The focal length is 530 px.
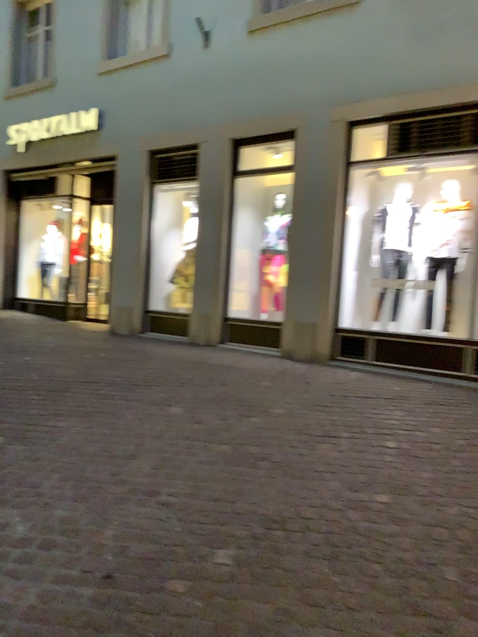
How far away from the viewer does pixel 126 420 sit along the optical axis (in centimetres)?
376

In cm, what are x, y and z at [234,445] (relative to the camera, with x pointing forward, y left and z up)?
(338, 3, -86)

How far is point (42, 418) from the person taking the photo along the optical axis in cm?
372

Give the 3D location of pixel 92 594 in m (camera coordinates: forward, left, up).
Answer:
(1.95, 0.54, -1.05)

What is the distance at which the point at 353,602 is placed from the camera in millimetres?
1939

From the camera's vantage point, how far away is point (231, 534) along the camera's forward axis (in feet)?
7.74

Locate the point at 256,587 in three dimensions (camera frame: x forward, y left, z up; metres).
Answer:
(2.01, -0.07, -1.05)

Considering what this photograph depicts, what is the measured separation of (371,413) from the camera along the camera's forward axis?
404cm

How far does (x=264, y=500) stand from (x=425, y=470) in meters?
1.03

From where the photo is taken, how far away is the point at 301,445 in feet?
11.2

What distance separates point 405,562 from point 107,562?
1.23m

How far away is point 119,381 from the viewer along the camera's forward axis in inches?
186

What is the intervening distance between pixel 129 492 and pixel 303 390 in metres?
2.23

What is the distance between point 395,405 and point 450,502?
1.57 m

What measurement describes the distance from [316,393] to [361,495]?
1.80 metres

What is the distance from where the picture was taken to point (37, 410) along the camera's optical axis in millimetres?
3852

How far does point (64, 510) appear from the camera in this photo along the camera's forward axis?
2531 millimetres
